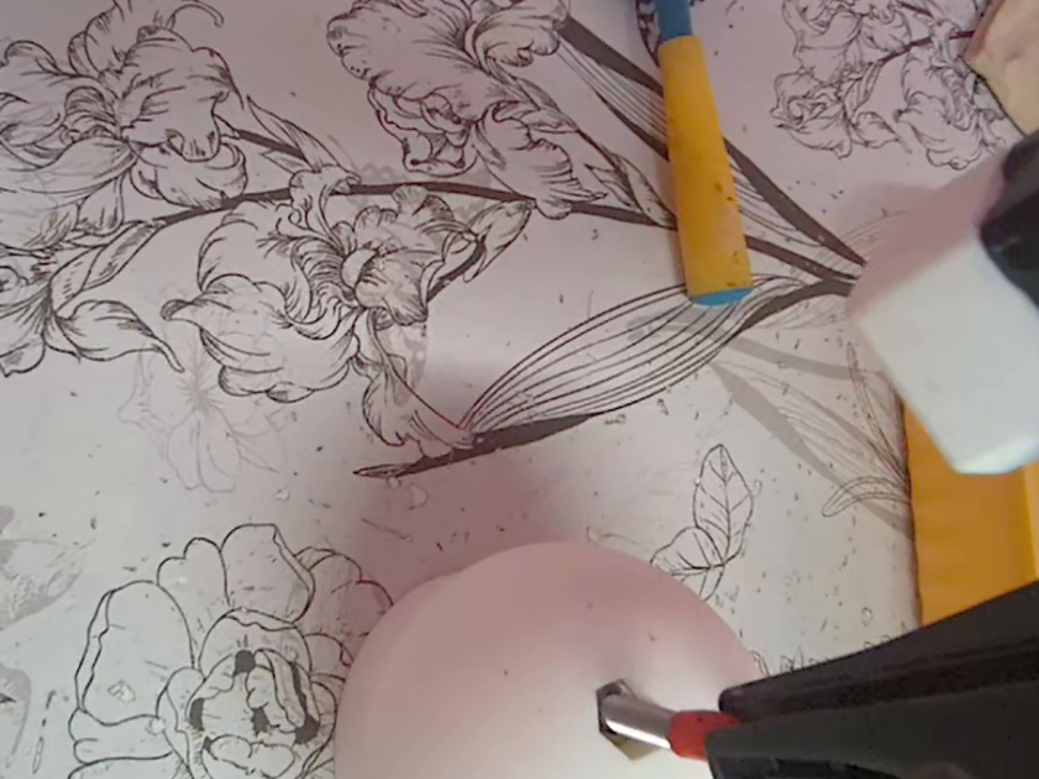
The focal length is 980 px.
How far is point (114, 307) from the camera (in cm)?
31.0
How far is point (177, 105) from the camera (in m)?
0.331
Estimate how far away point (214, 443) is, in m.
0.313
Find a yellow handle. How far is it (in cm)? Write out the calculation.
Position in the image: (712, 230)
Edges: (686, 37), (721, 302)
Span in pixels = √((721 − 686)² + (302 − 37)²) = 267 px
Actual span ≈ 10.3 cm
Distance from the camera = focal length × actual span ÷ span in pixels = 980 × 10.3 ÷ 267 = 37.8 cm
